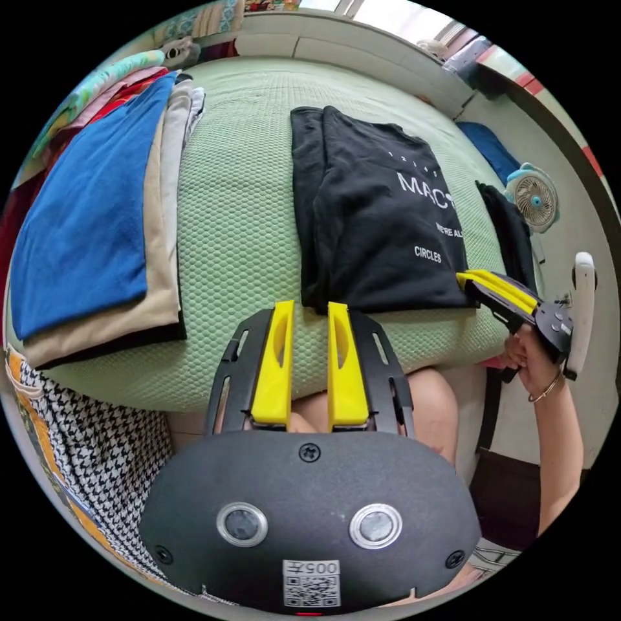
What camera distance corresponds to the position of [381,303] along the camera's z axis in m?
0.18

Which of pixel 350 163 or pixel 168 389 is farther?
pixel 350 163

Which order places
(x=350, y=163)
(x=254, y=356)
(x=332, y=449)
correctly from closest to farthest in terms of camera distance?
(x=332, y=449), (x=254, y=356), (x=350, y=163)

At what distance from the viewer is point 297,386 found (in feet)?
0.59

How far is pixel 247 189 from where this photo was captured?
16.4 centimetres

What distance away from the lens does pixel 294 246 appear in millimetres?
174

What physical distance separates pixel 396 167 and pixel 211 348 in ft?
1.13

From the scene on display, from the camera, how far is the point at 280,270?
6.71 inches

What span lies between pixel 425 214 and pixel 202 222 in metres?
0.28

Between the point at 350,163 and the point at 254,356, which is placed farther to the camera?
the point at 350,163

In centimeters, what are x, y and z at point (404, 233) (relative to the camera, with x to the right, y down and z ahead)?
(10.9, -9.6, 18.6)

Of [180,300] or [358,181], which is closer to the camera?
[180,300]

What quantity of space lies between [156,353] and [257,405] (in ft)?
0.49

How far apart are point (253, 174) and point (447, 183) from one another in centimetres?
38.3

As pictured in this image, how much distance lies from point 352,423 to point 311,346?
11.5 cm

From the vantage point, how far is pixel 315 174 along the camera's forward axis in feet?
0.59

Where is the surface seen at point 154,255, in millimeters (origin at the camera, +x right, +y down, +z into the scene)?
(-129, -48, 109)

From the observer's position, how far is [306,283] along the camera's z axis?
0.17 m

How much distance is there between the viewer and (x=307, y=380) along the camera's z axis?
17.8 centimetres

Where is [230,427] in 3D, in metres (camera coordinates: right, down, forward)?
(-0.031, 0.043, 0.056)

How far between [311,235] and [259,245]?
0.05 metres

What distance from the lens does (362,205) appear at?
17.7cm

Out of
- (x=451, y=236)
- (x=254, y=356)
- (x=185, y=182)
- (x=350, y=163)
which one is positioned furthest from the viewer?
(x=451, y=236)
